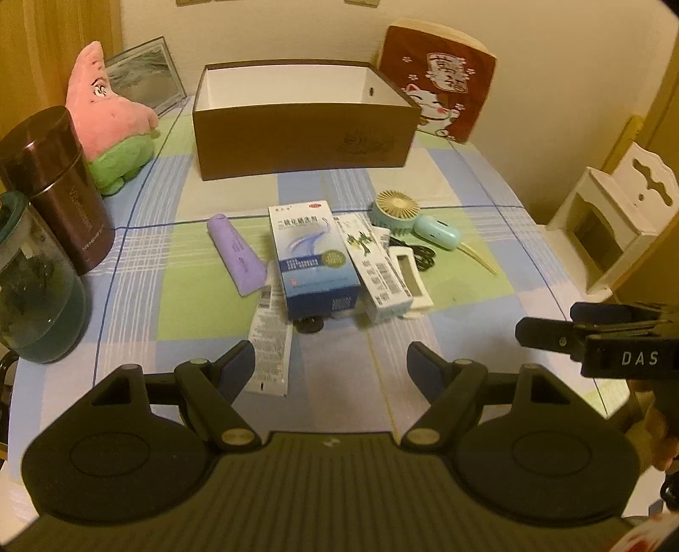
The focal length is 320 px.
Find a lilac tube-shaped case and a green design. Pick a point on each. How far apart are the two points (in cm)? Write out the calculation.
Lilac tube-shaped case: pixel (235, 254), depth ≈ 35.0 cm
Green design: pixel (364, 243), depth ≈ 32.8 cm
Offset in the image plane ≈ 14.5 cm
Depth offset = 35.0 - 32.8 = 2.2 cm
Distance = √(offset in the image plane² + depth offset²) = √(14.5² + 2.2²) = 14.7 cm
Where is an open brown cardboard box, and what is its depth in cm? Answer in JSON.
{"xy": [305, 139], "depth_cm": 43.9}
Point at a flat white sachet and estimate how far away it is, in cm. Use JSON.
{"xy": [269, 344], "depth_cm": 29.6}
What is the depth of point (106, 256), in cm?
34.3
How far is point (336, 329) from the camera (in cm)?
32.6
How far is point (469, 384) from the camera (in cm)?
8.2
